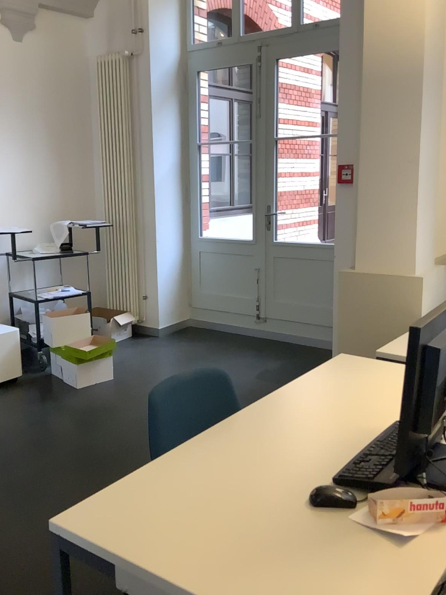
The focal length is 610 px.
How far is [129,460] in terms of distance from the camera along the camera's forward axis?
332cm

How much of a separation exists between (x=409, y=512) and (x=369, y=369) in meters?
1.06

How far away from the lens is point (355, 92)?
4.15 m

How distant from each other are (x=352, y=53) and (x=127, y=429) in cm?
295

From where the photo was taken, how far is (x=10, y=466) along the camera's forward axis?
10.5 feet

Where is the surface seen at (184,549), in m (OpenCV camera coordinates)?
(-0.08, 0.53, 1.31)

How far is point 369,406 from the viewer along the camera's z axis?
2.07 metres

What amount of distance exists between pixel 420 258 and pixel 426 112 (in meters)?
0.81

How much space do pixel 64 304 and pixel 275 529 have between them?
11.9 ft

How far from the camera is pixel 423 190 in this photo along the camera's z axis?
342 centimetres

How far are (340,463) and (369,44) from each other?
2369 mm

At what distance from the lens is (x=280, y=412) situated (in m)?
2.05

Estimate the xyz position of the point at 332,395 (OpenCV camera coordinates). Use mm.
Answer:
(389, 347, 2192)

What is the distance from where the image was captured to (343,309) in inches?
139

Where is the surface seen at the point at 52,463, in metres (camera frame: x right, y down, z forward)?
(-0.91, 0.88, 3.24)

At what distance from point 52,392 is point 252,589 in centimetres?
339

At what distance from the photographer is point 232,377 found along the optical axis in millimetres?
4726

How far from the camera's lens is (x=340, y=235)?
4.38 meters
